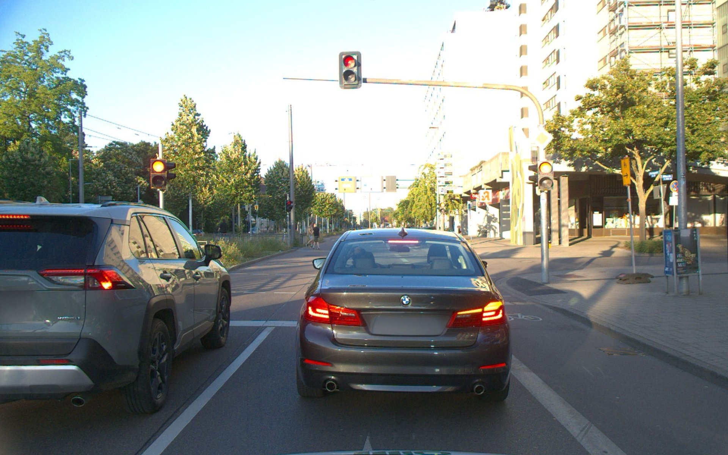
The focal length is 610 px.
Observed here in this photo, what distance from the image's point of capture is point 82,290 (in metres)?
4.15

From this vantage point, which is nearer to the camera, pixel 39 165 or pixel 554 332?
pixel 554 332

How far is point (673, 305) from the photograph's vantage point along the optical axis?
10523 mm

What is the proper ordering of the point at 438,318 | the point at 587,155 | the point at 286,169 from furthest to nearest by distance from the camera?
the point at 286,169 → the point at 587,155 → the point at 438,318

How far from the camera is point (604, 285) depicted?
14.7 m

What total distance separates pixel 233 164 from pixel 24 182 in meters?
12.2

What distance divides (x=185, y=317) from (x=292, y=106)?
4044cm

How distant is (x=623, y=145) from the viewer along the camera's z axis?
31.8 meters

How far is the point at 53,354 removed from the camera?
13.4 ft

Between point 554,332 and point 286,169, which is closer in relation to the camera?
point 554,332

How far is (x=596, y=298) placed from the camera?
12285 mm

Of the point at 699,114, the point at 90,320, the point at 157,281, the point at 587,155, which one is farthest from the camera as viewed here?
the point at 587,155

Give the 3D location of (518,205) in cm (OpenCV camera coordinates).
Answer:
(1050, -123, 4340)

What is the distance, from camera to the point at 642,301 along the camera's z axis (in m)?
11.2

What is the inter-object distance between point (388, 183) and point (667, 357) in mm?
68139

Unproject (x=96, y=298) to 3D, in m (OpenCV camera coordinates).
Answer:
(-1.87, 0.48, 4.19)

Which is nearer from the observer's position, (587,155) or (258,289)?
(258,289)

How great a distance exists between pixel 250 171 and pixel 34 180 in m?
12.8

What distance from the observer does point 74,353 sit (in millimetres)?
4074

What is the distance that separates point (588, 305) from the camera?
10982 millimetres

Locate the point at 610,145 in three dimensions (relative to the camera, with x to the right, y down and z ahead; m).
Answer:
(12.65, -3.91, 32.20)

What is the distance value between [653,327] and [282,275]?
11869 millimetres

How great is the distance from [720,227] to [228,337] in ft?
159
